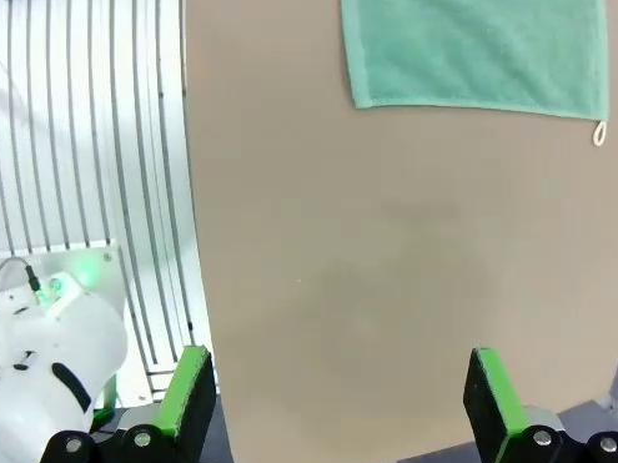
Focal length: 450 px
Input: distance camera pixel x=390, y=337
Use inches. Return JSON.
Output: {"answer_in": 19.4}
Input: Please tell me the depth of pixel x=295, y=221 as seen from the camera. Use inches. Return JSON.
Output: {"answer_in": 17.4}
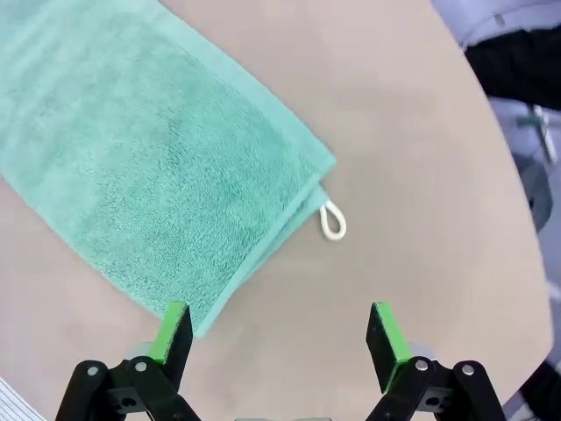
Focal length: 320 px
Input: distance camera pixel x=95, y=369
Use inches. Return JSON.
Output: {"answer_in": 3.3}
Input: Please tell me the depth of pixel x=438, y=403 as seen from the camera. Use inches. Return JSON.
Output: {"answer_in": 3.3}
